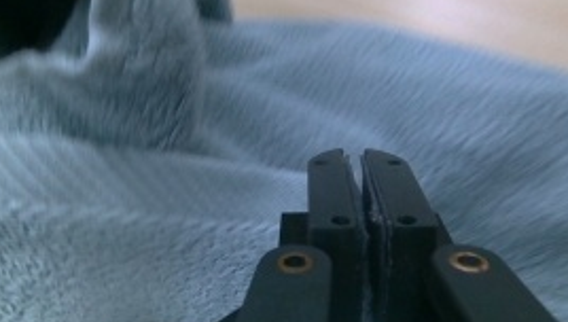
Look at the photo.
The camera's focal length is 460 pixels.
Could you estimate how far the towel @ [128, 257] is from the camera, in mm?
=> Approximately 132 millimeters
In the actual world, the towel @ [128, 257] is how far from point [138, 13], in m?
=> Approximately 0.070 meters
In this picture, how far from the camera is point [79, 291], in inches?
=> Approximately 5.0 inches
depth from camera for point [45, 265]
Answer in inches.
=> Approximately 5.0 inches
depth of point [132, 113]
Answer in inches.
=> Approximately 6.0 inches
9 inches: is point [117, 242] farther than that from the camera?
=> No
